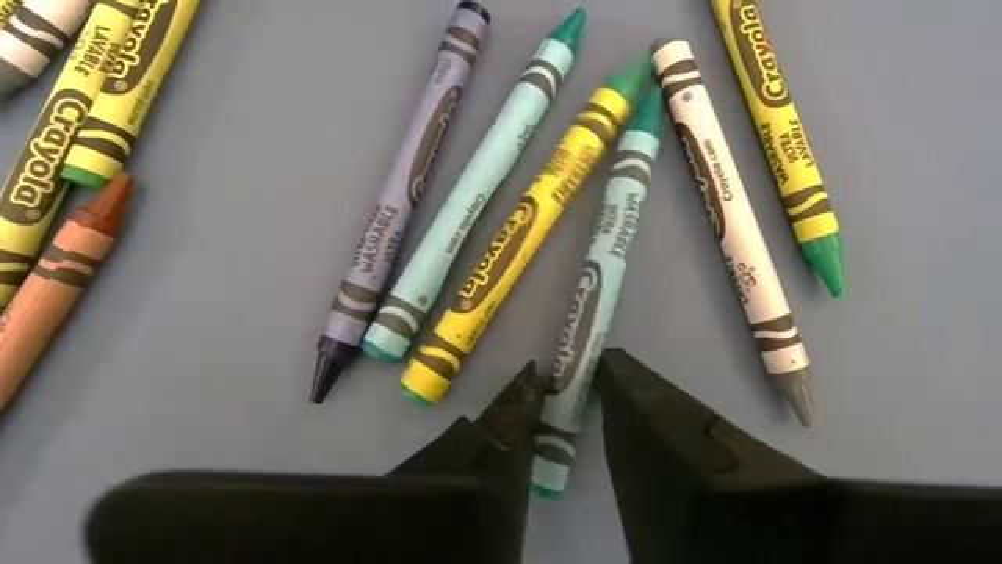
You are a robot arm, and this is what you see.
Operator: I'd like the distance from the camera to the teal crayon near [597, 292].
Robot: About 10.4 centimeters.
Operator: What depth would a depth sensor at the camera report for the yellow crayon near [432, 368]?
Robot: About 10.1 centimeters.
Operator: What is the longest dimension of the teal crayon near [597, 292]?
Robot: About 9.2 centimeters.
